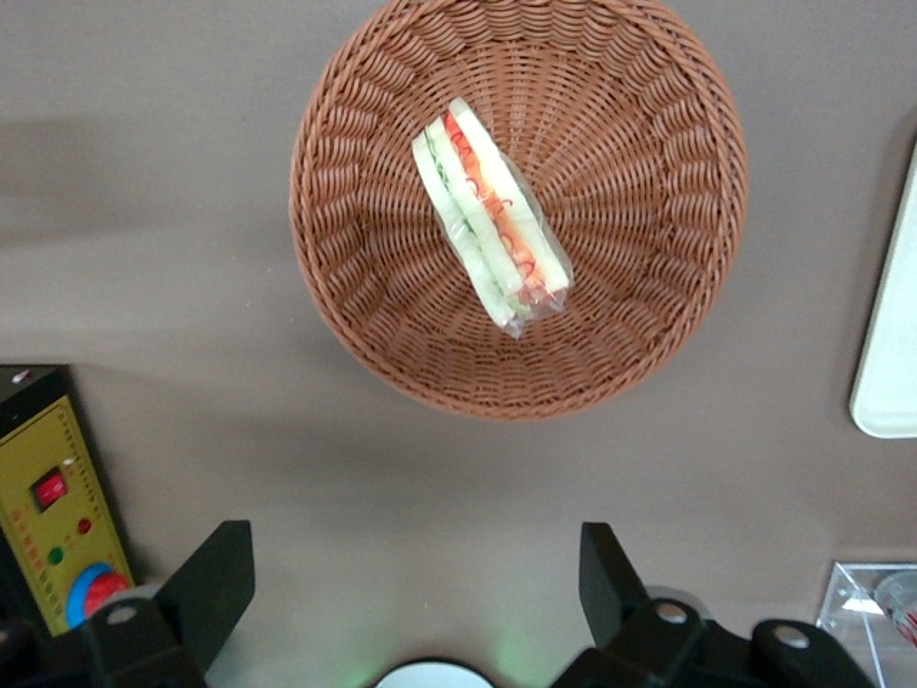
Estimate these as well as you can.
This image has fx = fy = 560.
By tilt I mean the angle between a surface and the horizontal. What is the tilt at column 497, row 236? 45°
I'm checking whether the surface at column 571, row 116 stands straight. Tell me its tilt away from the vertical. 87°
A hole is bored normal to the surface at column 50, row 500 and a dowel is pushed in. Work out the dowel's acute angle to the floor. 0°
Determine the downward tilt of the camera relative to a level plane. 66°
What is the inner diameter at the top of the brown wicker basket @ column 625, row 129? 27.5 cm
